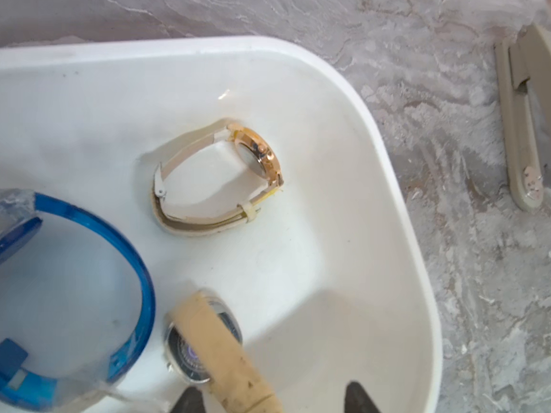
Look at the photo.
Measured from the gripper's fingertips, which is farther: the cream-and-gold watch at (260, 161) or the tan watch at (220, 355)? cream-and-gold watch
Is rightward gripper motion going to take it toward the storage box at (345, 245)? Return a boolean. true
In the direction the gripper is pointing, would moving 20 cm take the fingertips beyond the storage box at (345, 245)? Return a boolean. true
